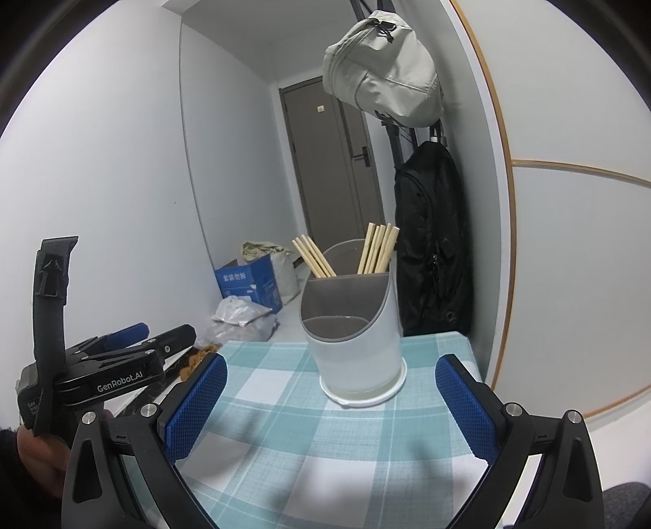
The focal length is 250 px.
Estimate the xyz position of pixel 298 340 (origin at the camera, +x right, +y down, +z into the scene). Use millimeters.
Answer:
(-175, 298, 1254)

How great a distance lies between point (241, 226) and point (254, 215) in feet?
0.762

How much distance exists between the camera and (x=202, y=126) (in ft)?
4.215

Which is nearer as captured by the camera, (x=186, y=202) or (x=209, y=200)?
(x=186, y=202)

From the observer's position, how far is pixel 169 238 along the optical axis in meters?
1.117

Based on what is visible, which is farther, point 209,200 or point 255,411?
point 209,200

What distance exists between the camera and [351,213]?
2.546 metres

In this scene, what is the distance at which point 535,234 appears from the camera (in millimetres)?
248

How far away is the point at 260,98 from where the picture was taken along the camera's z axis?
197.0 centimetres

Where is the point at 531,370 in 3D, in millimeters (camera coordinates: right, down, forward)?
(343, 153, 314)

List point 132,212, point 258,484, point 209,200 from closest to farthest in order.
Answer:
point 258,484 → point 132,212 → point 209,200

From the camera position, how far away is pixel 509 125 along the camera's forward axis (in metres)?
0.210

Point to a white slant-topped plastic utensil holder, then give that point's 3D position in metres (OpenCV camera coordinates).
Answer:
(358, 346), at (0.025, 0.064, 0.242)

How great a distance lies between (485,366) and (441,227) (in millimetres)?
261

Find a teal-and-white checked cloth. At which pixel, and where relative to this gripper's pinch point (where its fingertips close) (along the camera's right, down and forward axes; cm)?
(285, 440), offset (-5.6, 14.5, 11.4)

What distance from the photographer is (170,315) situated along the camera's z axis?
1.088m

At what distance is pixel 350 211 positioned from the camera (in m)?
2.541

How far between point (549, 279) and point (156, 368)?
448 mm
